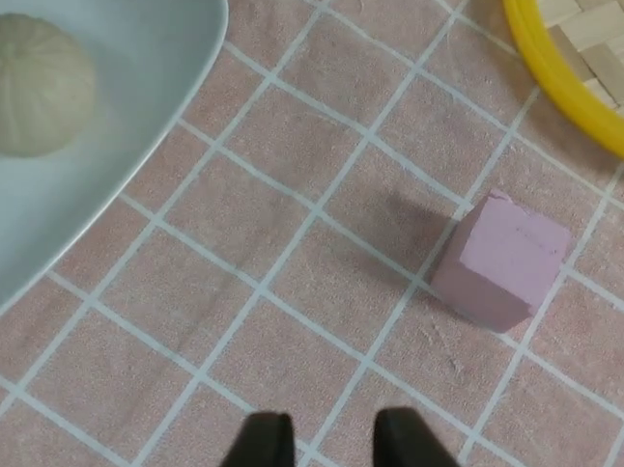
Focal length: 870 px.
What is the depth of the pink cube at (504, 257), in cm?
32.8
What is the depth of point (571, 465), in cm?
32.5
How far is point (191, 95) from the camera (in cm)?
32.6
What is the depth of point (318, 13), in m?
0.375
